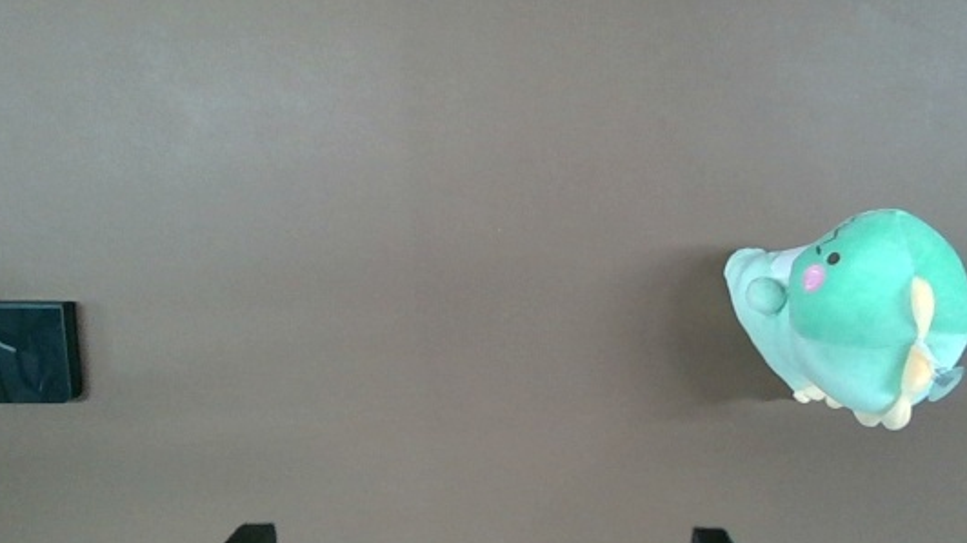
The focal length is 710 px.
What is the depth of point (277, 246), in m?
0.569
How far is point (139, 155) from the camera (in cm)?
55.8
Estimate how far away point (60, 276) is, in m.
0.572
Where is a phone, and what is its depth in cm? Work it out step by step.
Position in the image: (29, 351)
Endpoints: (28, 302), (28, 402)
Span in pixels = 402 − 302 = 100 px
True span ≈ 8.3 cm
Distance from the camera = focal length × true span ÷ span in pixels = 710 × 8.3 ÷ 100 = 58.9 cm
